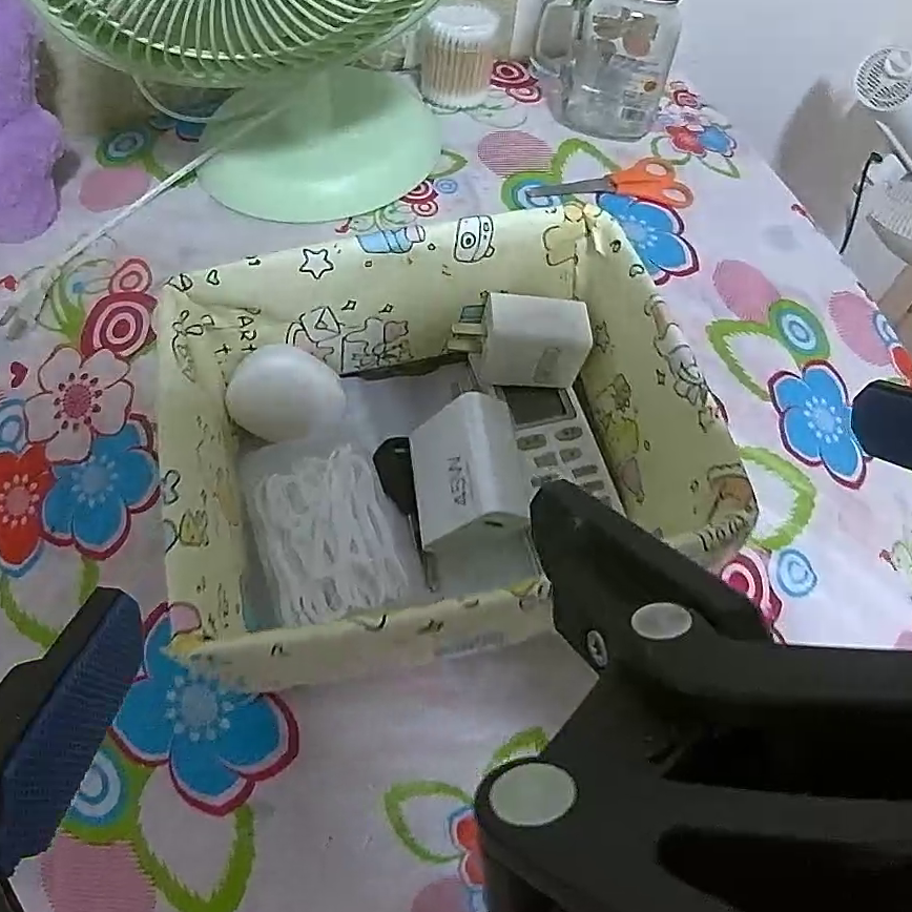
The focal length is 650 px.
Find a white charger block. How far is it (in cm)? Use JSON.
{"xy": [535, 340], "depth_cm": 27.3}
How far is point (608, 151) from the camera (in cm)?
44.1
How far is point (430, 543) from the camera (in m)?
0.271
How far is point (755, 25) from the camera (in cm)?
52.8
